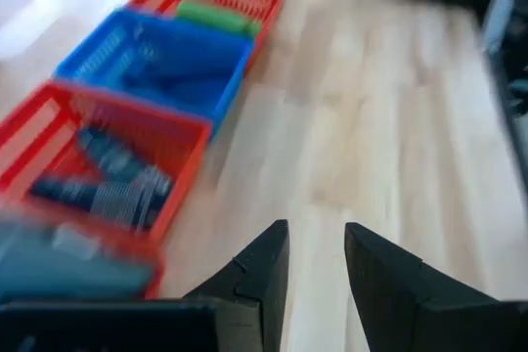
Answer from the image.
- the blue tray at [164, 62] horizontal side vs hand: left
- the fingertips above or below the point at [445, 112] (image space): below
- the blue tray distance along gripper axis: 291mm
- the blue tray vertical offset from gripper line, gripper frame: up: 59mm
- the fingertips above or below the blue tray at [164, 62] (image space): below
